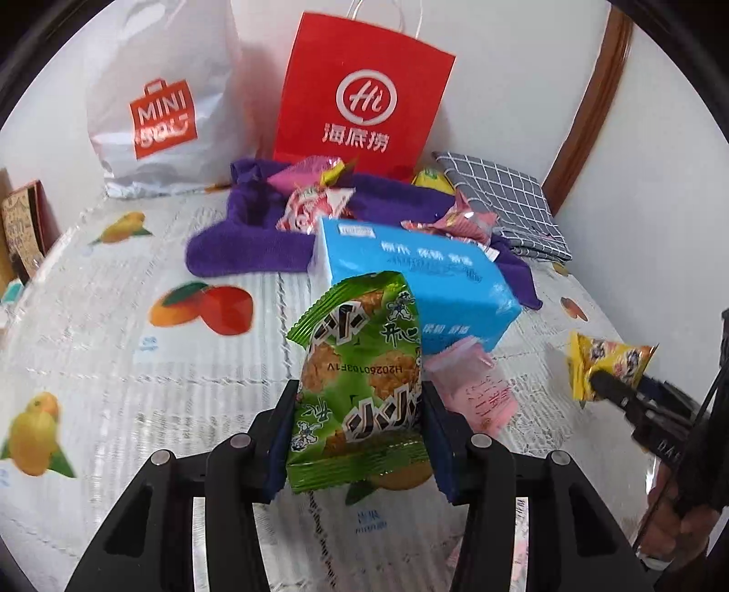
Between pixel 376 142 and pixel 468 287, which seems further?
pixel 376 142

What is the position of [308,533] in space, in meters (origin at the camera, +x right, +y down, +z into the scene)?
(-0.024, 0.105, 0.104)

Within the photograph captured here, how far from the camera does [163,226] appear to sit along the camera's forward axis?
23.9 cm

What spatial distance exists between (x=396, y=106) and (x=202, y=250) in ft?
1.060

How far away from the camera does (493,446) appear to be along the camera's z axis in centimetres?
7.1

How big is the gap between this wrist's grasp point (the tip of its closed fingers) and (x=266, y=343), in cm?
8.1

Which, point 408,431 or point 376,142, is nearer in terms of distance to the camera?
point 408,431

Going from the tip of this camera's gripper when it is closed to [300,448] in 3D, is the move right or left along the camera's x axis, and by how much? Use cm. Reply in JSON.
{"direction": "left", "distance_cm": 1.9}

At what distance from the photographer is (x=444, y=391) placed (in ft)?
0.565

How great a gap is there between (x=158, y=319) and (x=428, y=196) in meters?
0.408

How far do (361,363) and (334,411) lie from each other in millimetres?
19

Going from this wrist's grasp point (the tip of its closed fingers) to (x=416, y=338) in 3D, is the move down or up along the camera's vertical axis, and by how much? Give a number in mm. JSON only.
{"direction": "up", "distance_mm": 27}

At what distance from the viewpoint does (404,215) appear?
376 mm

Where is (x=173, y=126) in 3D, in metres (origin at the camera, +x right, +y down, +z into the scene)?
(-0.225, -0.230, 0.225)

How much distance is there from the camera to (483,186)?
466mm

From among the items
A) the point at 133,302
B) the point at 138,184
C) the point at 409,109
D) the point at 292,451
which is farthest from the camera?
the point at 409,109

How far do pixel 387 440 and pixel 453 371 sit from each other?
0.098 meters

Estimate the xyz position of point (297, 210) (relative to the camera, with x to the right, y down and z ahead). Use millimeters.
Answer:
(-60, -102, 252)

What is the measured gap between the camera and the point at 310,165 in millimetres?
275

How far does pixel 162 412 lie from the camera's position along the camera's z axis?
4.91 inches

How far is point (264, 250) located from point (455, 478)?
0.678 ft

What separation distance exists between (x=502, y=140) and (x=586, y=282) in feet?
1.349

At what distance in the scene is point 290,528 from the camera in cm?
10.4

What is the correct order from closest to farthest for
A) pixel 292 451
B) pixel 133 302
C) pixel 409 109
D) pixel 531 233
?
pixel 292 451 < pixel 133 302 < pixel 409 109 < pixel 531 233

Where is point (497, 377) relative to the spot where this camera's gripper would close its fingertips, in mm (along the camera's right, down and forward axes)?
(93, 6, 38)

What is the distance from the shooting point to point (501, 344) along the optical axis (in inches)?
9.63

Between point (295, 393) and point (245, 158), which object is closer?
point (295, 393)
